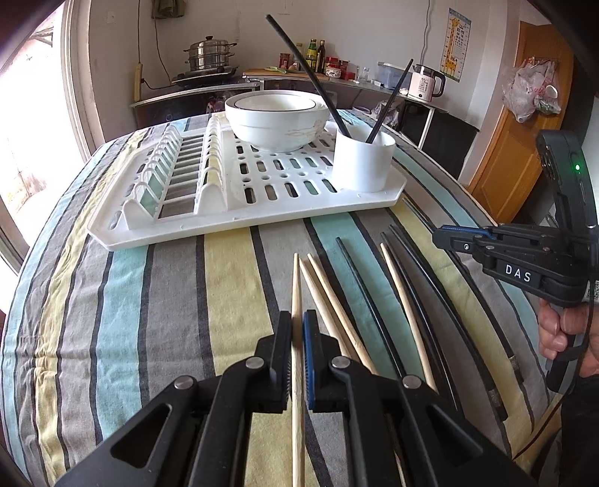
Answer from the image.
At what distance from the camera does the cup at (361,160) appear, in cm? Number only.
21.8
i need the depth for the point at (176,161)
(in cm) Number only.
29.0
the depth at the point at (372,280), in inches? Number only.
7.3
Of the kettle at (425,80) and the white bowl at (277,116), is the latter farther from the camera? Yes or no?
No
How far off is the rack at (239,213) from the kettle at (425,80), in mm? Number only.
1389
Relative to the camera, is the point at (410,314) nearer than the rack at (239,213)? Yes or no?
Yes
